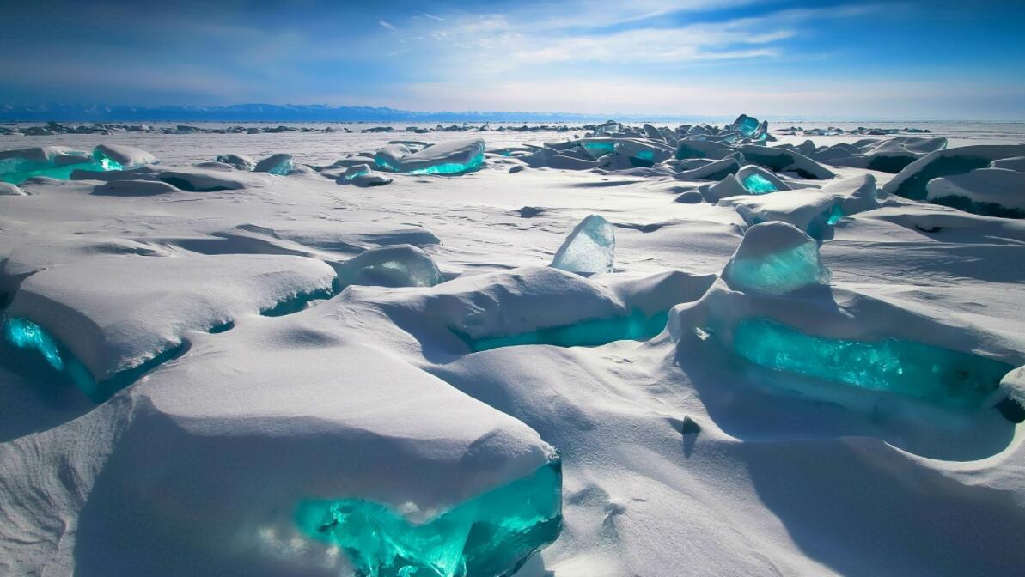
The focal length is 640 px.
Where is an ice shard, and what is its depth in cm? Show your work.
Pixel: (872, 363)
Edge pixels: (733, 338), (997, 385)
Span in the image = sqrt((997 - 733)**2 + (385 - 338)**2) = 268 px
Actual span ~ 79.3 cm
Depth = focal length * actual span / span in the image = 640 * 79.3 / 268 = 189.4 cm
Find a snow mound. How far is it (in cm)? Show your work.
Pixel: (143, 301)
Edge pixels: (11, 317), (334, 276)
Span in the image = sqrt((334 - 11)**2 + (317 - 276)**2) = 326 px
Actual span ~ 100.9 cm
Depth = focal length * actual span / span in the image = 640 * 100.9 / 326 = 198.1 cm
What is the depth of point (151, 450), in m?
1.359
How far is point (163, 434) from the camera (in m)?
1.375
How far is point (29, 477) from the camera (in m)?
1.432
